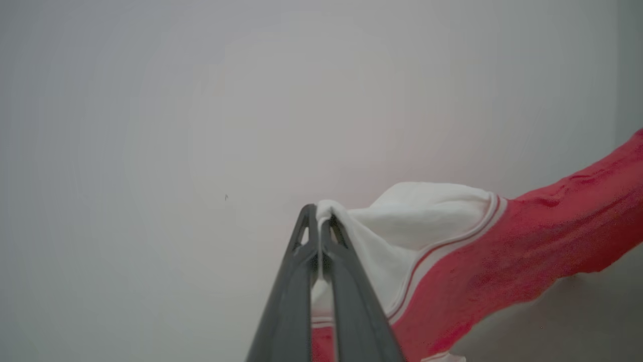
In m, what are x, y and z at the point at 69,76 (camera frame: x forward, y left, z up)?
(0.302, 0.328, 0.125)

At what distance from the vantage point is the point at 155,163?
331mm

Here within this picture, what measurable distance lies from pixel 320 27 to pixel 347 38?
0.141 feet

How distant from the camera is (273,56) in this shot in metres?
0.349

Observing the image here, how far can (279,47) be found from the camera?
34.9 centimetres

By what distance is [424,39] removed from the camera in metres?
0.374

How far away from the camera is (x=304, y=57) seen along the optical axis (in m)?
0.354

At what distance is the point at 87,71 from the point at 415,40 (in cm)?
45.6

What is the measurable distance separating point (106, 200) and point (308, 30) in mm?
364

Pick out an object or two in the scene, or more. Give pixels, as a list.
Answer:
- plain pale wall [200, 100]
- garment [502, 251]

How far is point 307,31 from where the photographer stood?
35.5 cm

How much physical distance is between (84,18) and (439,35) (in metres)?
0.495

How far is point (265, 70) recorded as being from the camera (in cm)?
34.9

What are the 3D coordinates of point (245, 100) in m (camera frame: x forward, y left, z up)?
(0.349, 0.108, 0.102)

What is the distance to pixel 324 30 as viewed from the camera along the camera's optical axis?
1.175 ft
